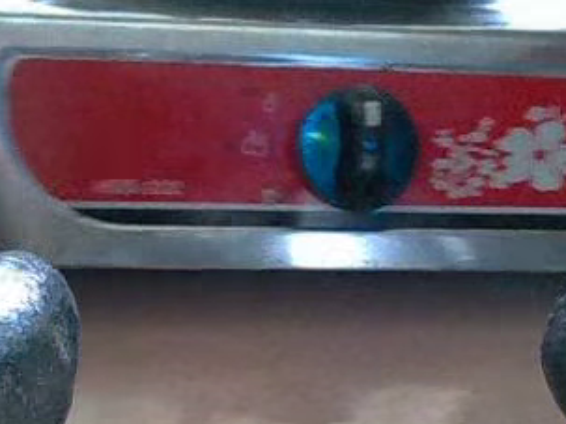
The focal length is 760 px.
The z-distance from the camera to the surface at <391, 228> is 27.1 cm.
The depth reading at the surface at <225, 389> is 26.0 cm.
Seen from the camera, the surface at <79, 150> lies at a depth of 25.5 cm.
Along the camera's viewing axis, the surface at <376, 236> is 27.1 cm out.
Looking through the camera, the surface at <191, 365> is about 26.8 cm away.
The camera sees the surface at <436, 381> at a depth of 27.1 cm.
